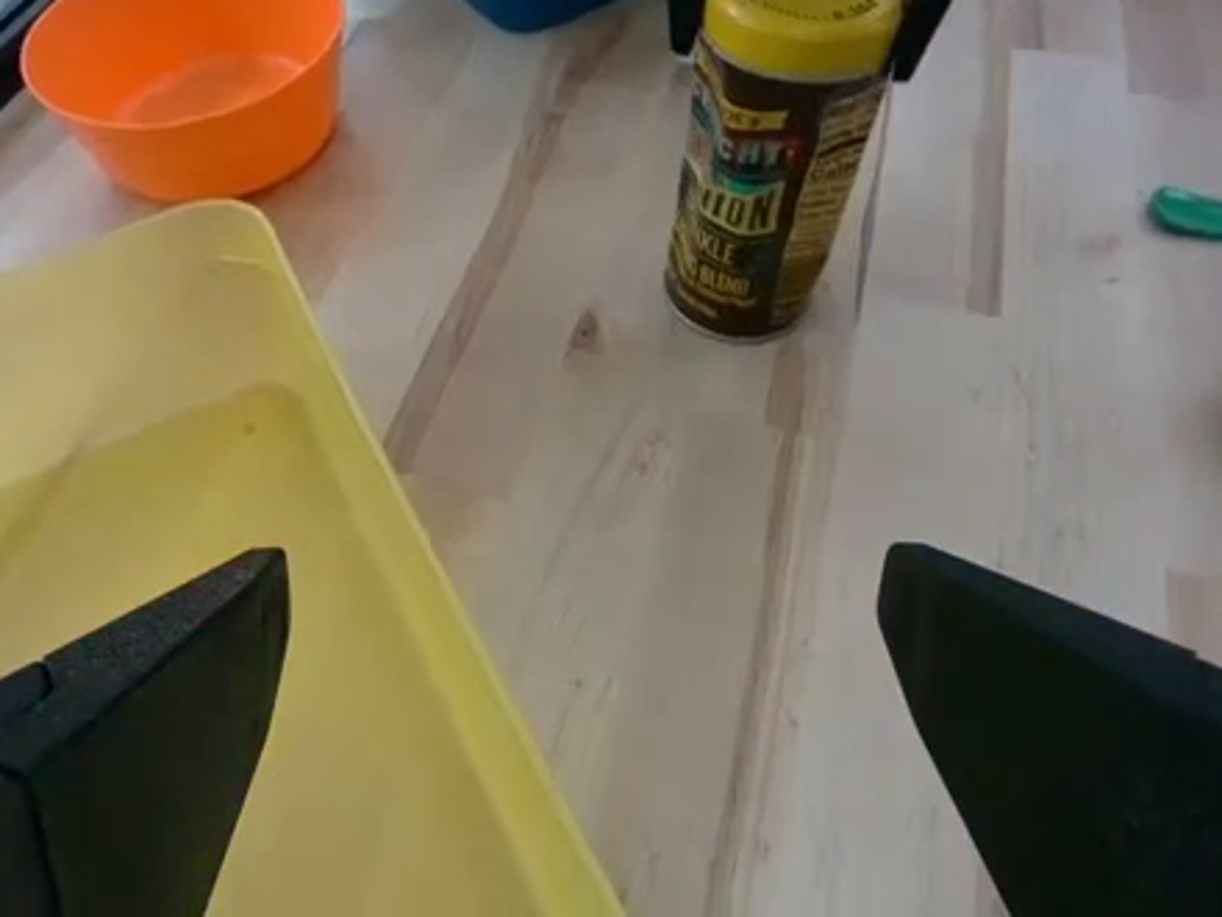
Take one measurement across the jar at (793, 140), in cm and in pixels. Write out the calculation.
True size ≈ 4.6 cm
Opposite edges: (690, 123), (866, 152)
Size in the image = √((866 - 690)² + (152 - 123)²) = 178 px
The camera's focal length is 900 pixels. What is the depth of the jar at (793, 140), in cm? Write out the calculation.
Depth = focal length · true size / size in the image = 900 · 4.6 / 178 = 23.3 cm
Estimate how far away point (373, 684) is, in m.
0.234
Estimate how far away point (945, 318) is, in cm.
29.1
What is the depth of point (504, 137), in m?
0.356
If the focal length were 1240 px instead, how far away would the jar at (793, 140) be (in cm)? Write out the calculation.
Depth = focal length · true size / size in the image = 1240 · 4.6 / 178 = 32.0 cm
